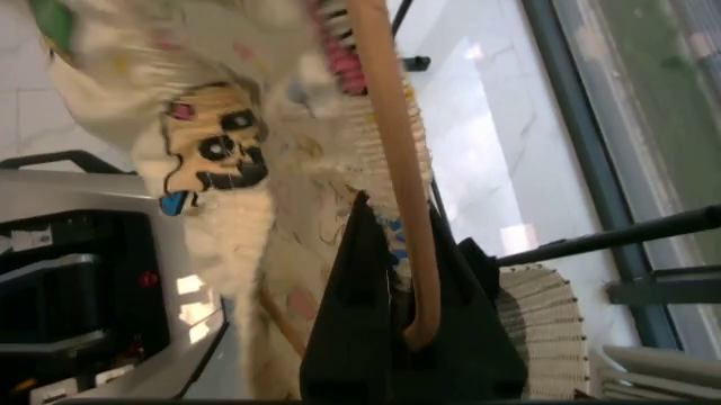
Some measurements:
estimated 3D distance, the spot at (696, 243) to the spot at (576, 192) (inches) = 14.1
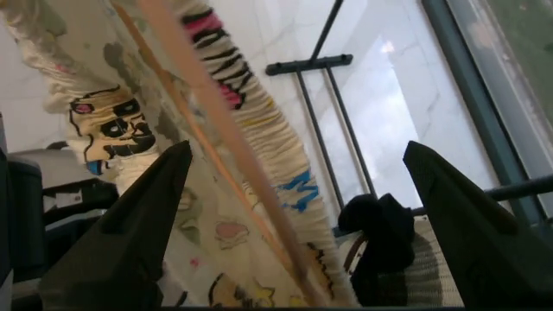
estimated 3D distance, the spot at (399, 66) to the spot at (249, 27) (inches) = 28.6
